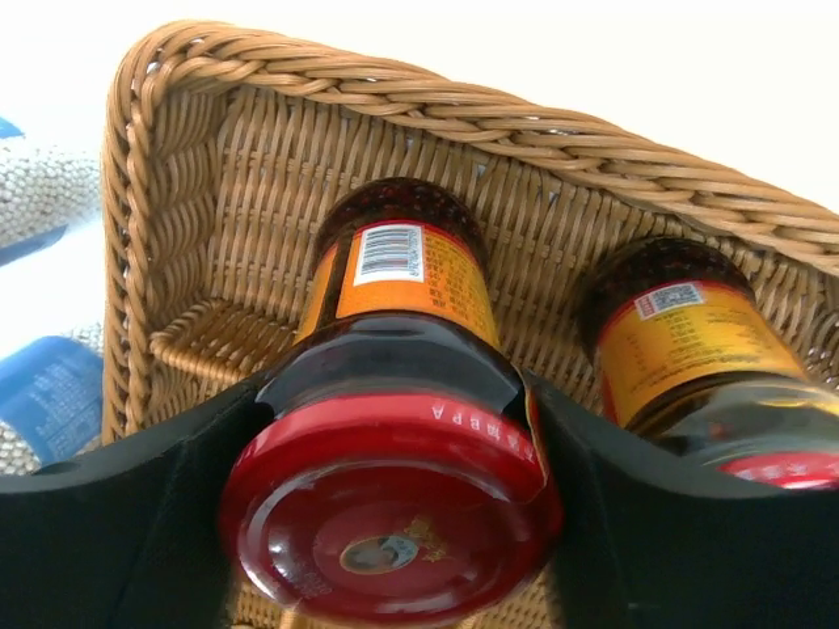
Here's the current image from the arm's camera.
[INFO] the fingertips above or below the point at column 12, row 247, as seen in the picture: below
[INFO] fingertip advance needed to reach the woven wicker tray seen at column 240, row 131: 11.2 centimetres
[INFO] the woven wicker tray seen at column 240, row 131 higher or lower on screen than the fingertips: higher
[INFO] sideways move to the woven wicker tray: left: 6.9 centimetres
